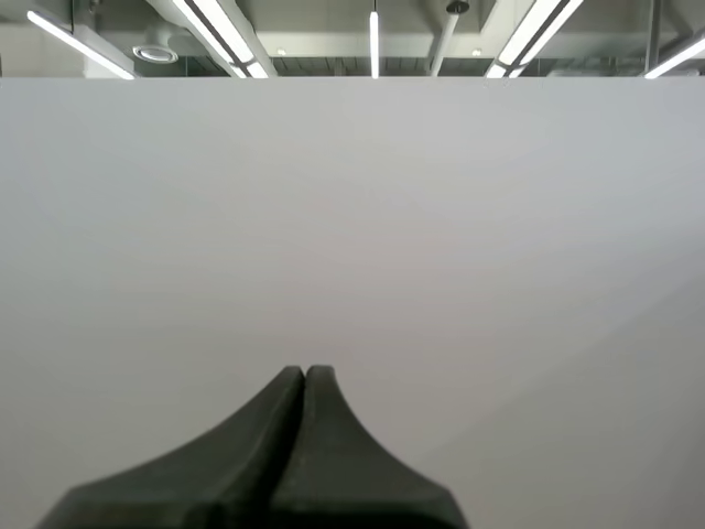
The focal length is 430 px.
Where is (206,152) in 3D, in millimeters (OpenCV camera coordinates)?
(-170, -133, 487)

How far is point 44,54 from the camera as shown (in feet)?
12.437

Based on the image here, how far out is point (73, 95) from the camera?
1.616 feet

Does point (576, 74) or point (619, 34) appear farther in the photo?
point (576, 74)

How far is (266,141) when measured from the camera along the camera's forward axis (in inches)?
18.97

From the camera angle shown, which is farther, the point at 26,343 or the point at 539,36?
the point at 539,36

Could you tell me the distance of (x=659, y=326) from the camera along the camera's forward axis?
1.549 ft

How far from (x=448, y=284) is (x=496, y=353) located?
95 millimetres

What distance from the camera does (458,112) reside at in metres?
0.468

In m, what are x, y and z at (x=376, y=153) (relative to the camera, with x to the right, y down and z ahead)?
(0.023, -0.128, 0.475)

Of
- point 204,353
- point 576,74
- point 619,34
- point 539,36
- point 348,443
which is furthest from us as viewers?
point 576,74

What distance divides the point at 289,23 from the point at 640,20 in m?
2.994

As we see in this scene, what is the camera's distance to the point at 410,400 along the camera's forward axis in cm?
49.5

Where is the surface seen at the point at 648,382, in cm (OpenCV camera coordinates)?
(33.1, 12.9, 47.7)

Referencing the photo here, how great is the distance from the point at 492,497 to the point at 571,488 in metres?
0.090

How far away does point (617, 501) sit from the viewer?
48.8cm

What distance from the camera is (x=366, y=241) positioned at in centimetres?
48.3

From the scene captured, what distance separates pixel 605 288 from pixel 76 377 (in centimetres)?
63.6

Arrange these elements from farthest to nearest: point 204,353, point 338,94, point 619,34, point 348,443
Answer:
1. point 619,34
2. point 204,353
3. point 338,94
4. point 348,443

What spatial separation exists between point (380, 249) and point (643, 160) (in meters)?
0.303

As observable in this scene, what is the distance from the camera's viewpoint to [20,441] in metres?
0.540

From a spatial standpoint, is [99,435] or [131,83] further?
[99,435]

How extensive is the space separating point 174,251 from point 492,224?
367mm
